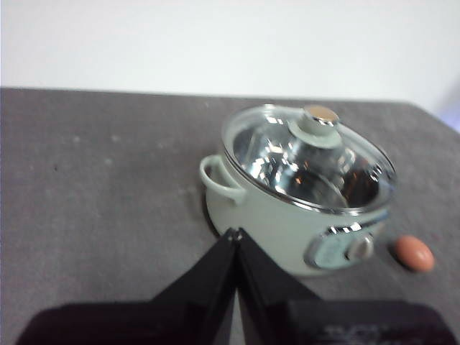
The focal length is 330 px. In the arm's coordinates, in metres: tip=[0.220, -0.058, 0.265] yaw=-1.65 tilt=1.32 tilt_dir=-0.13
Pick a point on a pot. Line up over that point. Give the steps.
Pot: pixel (295, 201)
Spot straight below the gripper: below the picture
Error right in the picture ≈ 0.088 m
Error up in the picture ≈ 0.171 m
Picture right, in the arm's axes = (cos(yaw), sin(yaw)) = (cos(-1.65), sin(-1.65)) = (-0.079, -0.997)
Picture up, in the arm's axes = (-sin(yaw), cos(yaw)) = (0.997, -0.079)
Move = error right × picture right + error up × picture up = 0.088 × (-0.079, -0.997) + 0.171 × (0.997, -0.079) = (0.164, -0.101) m
Target = tip + move = (0.220, -0.058) + (0.164, -0.101) = (0.384, -0.159) m
Length of the move = √(0.164² + (-0.101)²) = 0.193 m
Lined up already (within 0.02 m)? 0.193 ≥ 0.02, so no
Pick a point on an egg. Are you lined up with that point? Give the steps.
Egg: pixel (412, 251)
Spot straight below the gripper: below the picture
Error right in the picture ≈ 0.312 m
Error up in the picture ≈ 0.233 m
Picture right, in the arm's axes = (cos(yaw), sin(yaw)) = (cos(-1.65), sin(-1.65)) = (-0.079, -0.997)
Picture up, in the arm's axes = (-sin(yaw), cos(yaw)) = (0.997, -0.079)
Move = error right × picture right + error up × picture up = 0.312 × (-0.079, -0.997) + 0.233 × (0.997, -0.079) = (0.208, -0.329) m
Target = tip + move = (0.220, -0.058) + (0.208, -0.329) = (0.428, -0.387) m
Length of the move = √(0.208² + (-0.329)²) = 0.389 m
Lined up (within 0.02 m)? 0.389 ≥ 0.02, so no
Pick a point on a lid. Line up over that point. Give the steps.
Lid: pixel (342, 159)
Spot straight below the gripper: below the picture
Error right in the picture ≈ 0.202 m
Error up in the picture ≈ 0.337 m
Picture right, in the arm's axes = (cos(yaw), sin(yaw)) = (cos(-1.65), sin(-1.65)) = (-0.079, -0.997)
Picture up, in the arm's axes = (-sin(yaw), cos(yaw)) = (0.997, -0.079)
Move = error right × picture right + error up × picture up = 0.202 × (-0.079, -0.997) + 0.337 × (0.997, -0.079) = (0.320, -0.228) m
Target = tip + move = (0.220, -0.058) + (0.320, -0.228) = (0.540, -0.286) m
Length of the move = √(0.320² + (-0.228)²) = 0.393 m
Lined up already (within 0.02 m)? 0.393 ≥ 0.02, so no
